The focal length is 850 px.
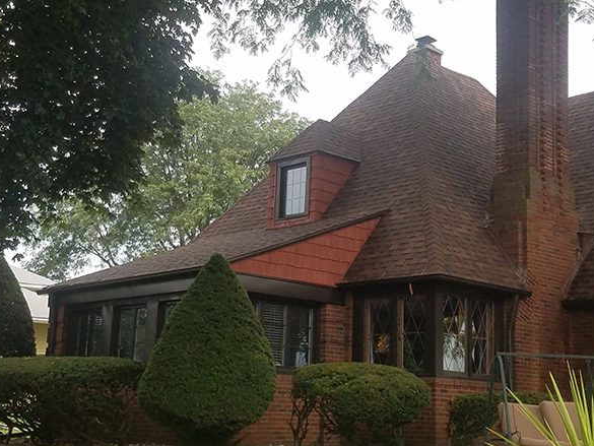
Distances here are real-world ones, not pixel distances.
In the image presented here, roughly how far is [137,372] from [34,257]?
3620 cm

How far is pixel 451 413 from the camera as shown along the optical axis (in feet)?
43.5

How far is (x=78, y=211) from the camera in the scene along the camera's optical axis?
35143mm

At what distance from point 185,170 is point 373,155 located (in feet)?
57.8

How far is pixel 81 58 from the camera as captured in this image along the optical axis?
10164 millimetres

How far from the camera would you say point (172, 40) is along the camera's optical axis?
34.9 ft

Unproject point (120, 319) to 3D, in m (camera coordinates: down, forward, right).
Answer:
(1.83, 16.25, -3.35)

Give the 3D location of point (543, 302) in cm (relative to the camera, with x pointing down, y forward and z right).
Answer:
(144, 1540, 449)

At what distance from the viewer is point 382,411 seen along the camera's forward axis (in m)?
11.9

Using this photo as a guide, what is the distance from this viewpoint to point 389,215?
1593 cm

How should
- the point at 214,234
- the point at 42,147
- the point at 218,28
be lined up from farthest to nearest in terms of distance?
1. the point at 214,234
2. the point at 218,28
3. the point at 42,147

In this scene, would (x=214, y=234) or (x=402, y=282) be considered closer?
(x=402, y=282)

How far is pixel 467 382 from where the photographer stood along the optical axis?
1415cm

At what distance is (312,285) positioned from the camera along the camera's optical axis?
14821 millimetres

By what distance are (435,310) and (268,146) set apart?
2352 cm

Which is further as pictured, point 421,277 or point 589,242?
point 589,242

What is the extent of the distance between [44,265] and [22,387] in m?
33.9

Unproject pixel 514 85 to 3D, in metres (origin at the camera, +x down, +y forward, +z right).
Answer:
(-2.63, 16.23, 4.16)

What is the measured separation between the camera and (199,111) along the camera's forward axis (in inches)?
1383

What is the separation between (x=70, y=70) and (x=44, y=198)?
1.53 meters

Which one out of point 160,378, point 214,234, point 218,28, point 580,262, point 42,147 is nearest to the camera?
point 42,147

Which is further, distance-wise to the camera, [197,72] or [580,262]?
[580,262]

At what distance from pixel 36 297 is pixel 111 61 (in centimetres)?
2052
